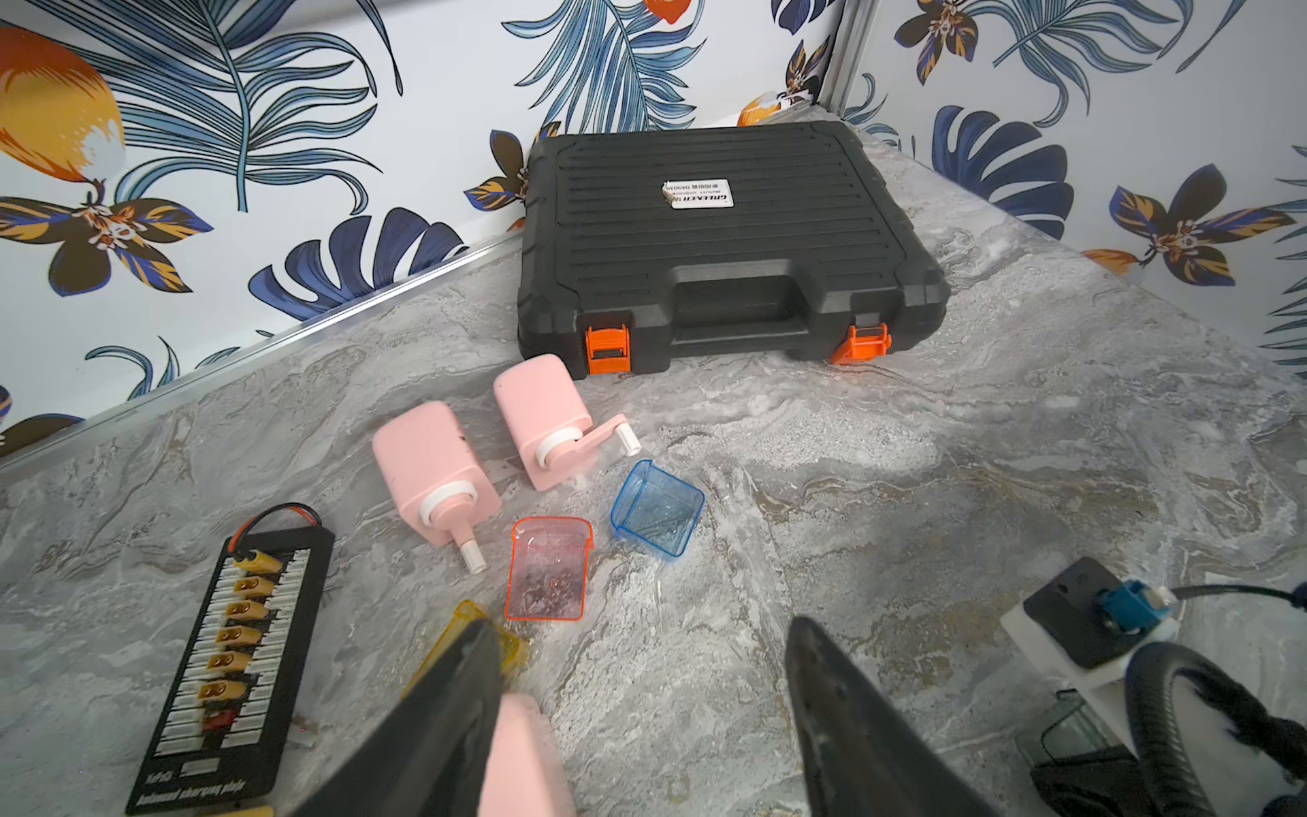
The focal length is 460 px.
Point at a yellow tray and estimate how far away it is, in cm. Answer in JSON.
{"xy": [512, 655], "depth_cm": 29.9}
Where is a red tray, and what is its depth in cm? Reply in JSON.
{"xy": [549, 570], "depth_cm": 33.1}
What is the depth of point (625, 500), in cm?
35.9
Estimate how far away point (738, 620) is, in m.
0.313
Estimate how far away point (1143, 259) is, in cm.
52.2
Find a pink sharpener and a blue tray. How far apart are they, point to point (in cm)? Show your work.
Pink sharpener: at (527, 757), depth ≈ 21.1 cm
Blue tray: at (659, 506), depth ≈ 35.6 cm
Difference across the image ≈ 9.9 cm
Depth difference = 35.6 - 21.1 = 14.5 cm
Straight-line distance = √(difference across the image² + depth difference²) = √(9.9² + 14.5²) = 17.6 cm
